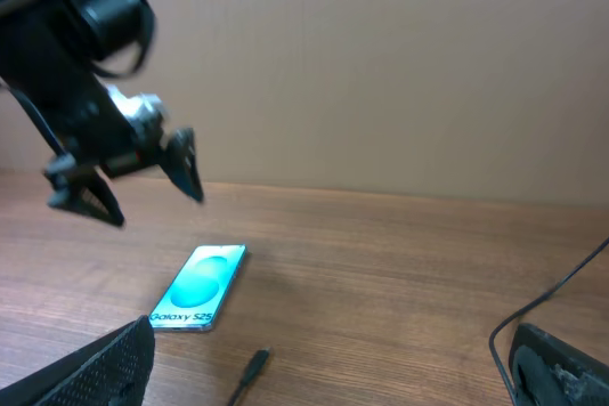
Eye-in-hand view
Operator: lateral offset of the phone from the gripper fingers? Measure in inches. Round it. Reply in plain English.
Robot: Close to 6 in left.
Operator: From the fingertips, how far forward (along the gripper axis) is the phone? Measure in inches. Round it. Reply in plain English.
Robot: 9 in more.
